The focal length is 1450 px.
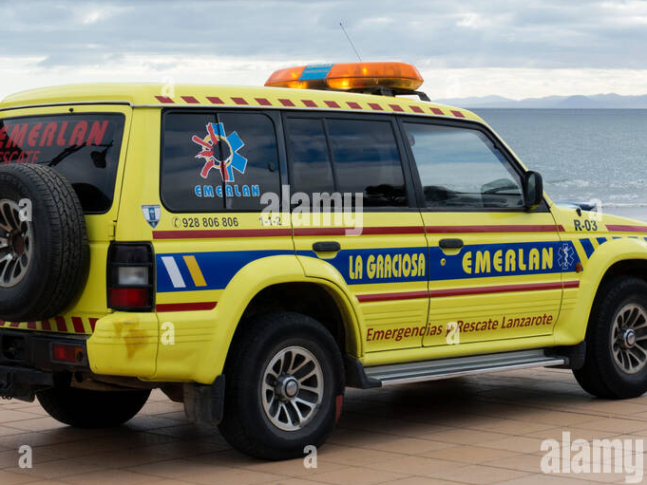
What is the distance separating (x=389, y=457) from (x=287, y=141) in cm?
184

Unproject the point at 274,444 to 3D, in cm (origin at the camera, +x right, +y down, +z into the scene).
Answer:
(-26, 108, 770)

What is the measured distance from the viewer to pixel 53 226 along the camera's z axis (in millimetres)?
7030

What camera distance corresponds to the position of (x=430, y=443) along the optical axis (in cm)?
841

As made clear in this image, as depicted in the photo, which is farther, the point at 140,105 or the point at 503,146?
the point at 503,146

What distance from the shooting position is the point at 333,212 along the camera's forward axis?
8.10 metres

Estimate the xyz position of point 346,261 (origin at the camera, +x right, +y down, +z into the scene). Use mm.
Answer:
(127, 106, 8055)

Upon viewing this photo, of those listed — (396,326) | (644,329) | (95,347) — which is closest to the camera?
(95,347)

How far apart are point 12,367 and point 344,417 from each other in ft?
8.23

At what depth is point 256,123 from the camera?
788 cm

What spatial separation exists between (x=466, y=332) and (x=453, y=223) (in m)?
0.67

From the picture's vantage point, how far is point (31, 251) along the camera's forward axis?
7.10 meters

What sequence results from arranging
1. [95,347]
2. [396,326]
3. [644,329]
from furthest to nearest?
[644,329], [396,326], [95,347]

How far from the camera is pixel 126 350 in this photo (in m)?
7.07

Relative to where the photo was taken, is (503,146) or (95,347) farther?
(503,146)

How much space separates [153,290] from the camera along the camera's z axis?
281 inches

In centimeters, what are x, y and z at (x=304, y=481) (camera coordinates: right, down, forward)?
(-10, 123, 739)

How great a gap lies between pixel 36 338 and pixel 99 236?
64 cm

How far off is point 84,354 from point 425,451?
2150 millimetres

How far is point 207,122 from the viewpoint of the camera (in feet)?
25.0

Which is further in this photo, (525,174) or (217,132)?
(525,174)

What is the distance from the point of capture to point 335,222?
26.5 feet

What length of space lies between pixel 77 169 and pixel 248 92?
110cm
